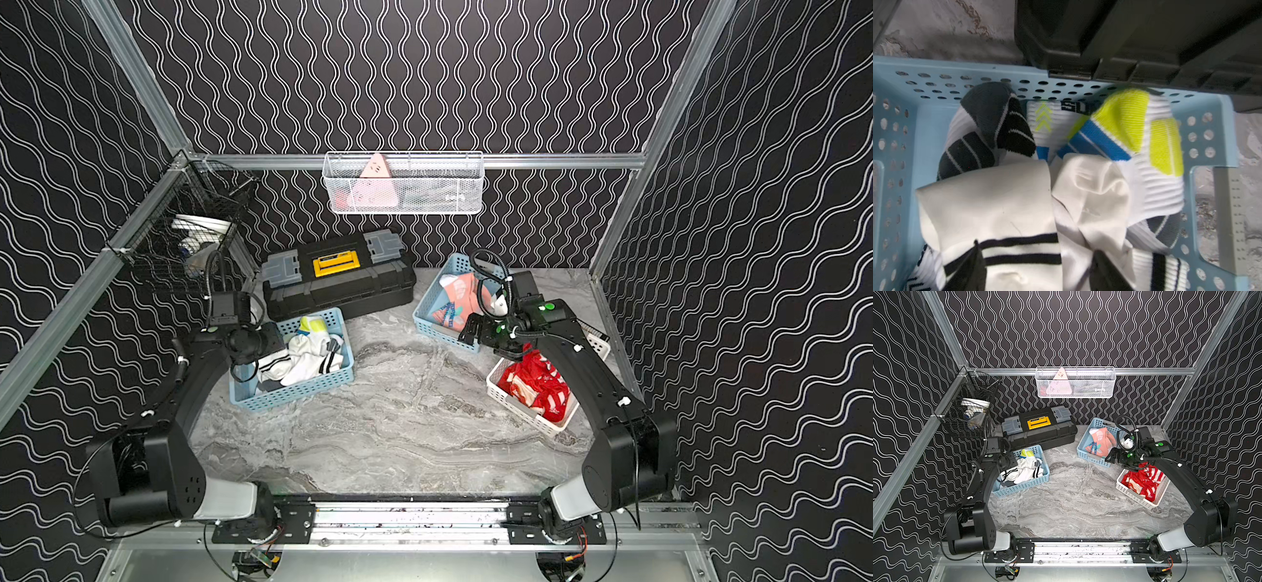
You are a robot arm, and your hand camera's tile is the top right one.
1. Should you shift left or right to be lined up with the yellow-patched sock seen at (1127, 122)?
Right.
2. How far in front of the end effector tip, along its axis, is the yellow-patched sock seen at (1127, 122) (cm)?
8.8 centimeters.
